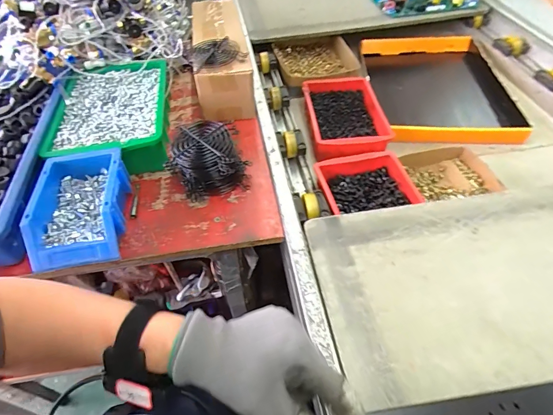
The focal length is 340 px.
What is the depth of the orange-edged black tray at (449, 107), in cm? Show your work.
Endpoints: (361, 41), (529, 135)
Physical size ≈ 42.0 cm
Size in the image = √((529 - 361)² + (135 - 41)²) = 193 px
Distance = focal length · physical size / size in the image = 340 · 42.0 / 193 = 74.0 cm
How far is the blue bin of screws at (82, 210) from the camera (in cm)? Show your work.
Endpoints: (74, 154), (74, 266)
Physical size ≈ 15.2 cm
Size in the image = 266 - 154 = 112 px
Distance = focal length · physical size / size in the image = 340 · 15.2 / 112 = 46.1 cm
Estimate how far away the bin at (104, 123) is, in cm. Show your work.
Endpoints: (43, 140), (167, 139)
Physical size ≈ 21.6 cm
Size in the image = √((167 - 43)² + (140 - 139)²) = 124 px
Distance = focal length · physical size / size in the image = 340 · 21.6 / 124 = 59.2 cm
